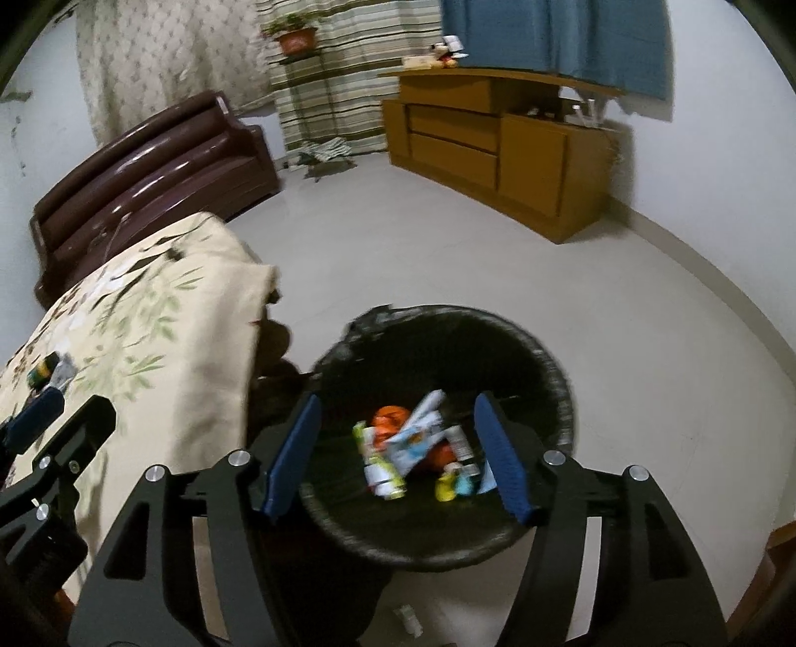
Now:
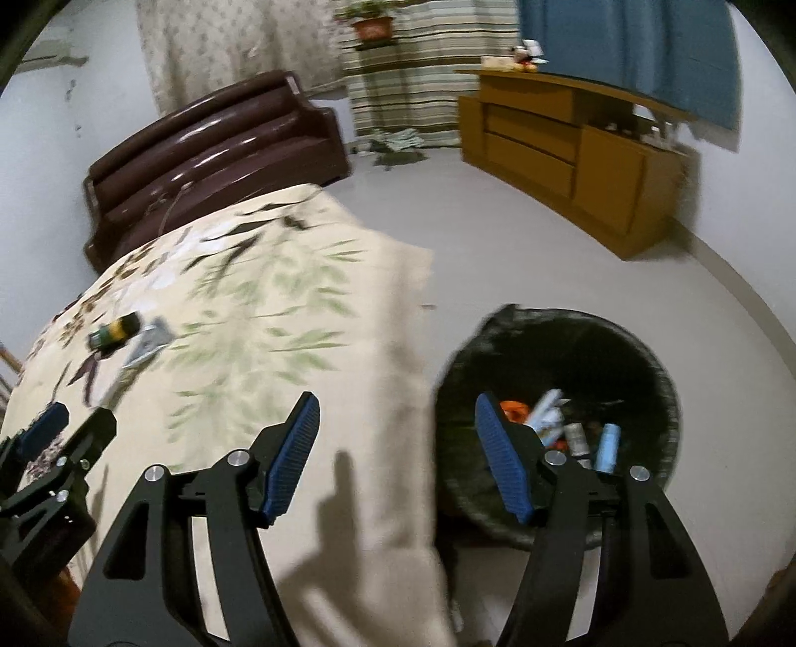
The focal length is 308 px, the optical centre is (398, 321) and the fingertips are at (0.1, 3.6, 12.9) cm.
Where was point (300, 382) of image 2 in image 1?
[133, 400]
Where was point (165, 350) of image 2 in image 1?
[72, 382]
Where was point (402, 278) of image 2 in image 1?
[230, 299]
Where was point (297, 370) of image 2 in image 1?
[133, 390]
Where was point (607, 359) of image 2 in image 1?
[487, 352]
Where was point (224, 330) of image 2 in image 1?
[105, 361]
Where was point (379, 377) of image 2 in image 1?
[181, 394]
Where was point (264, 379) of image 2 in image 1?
[118, 400]
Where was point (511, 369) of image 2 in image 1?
[384, 373]
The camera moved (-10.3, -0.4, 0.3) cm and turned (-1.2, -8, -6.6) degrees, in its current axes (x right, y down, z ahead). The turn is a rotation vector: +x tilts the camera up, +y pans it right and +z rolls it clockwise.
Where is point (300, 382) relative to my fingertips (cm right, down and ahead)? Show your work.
In image 1: (133, 400)
Lens distortion: too large to triangulate
Depth by eye ≈ 16.0 cm
Right of the camera ≈ -5.4 cm
Down from the camera ≈ 3.4 cm
Offset = (right, down, depth) - fingertips = (-5.4, 3.4, 16.0) - (0.1, 3.6, 12.9) = (-5.5, -0.2, 3.1) cm
Between the fingers? no
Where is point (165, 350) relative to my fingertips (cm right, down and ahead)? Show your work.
In image 1: (72, 382)
Lens distortion: too large to triangulate
Depth by eye ≈ 20.1 cm
Right of the camera ≈ -19.4 cm
Down from the camera ≈ 2.4 cm
Offset = (right, down, depth) - fingertips = (-19.4, 2.4, 20.1) - (0.1, 3.6, 12.9) = (-19.5, -1.2, 7.2) cm
Between the fingers? no
